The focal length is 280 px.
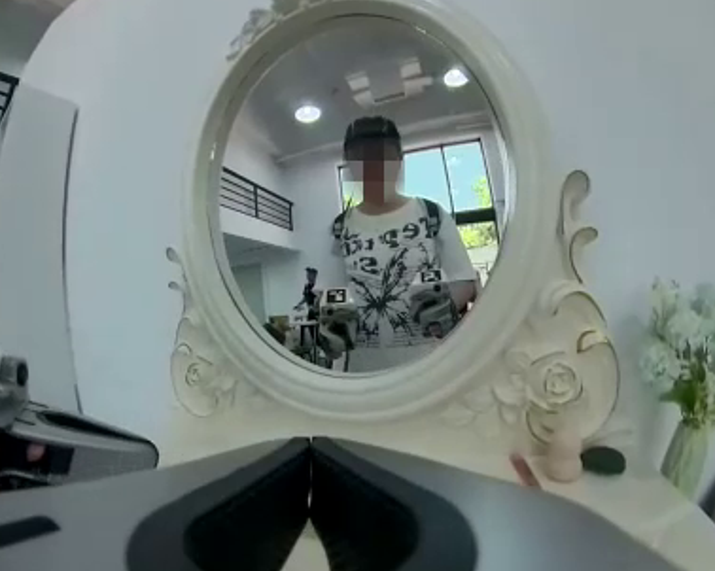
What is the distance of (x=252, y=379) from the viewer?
1.249ft

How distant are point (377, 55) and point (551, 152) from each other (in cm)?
30.4

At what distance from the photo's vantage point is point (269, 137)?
0.453 metres

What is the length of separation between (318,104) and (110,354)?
0.780 meters

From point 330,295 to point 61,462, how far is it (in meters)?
0.359

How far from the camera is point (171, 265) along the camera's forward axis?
0.461m

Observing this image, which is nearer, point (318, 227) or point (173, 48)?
point (318, 227)

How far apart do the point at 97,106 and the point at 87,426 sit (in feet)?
3.598

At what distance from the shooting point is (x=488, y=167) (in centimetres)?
34.3

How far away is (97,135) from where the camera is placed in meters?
0.621

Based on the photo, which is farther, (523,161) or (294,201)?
(294,201)

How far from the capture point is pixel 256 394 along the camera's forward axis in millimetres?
397

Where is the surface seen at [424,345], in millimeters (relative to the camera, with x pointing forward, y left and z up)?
(366, -87, -76)

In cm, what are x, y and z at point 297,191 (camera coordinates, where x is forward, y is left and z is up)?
(44.4, 9.4, 15.3)

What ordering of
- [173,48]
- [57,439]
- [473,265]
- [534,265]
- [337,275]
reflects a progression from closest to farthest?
[57,439] → [534,265] → [473,265] → [337,275] → [173,48]

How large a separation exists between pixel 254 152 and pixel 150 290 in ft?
1.168

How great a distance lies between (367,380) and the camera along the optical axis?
355 mm

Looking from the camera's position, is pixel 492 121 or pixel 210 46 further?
pixel 210 46

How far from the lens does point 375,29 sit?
1.247 feet

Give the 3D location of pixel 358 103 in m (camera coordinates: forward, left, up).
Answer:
(0.415, -0.009, 0.290)

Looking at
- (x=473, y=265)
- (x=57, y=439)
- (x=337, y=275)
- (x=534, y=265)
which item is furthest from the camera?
(x=337, y=275)

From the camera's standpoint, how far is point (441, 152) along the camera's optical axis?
1.234 feet

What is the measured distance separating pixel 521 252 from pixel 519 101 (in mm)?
179
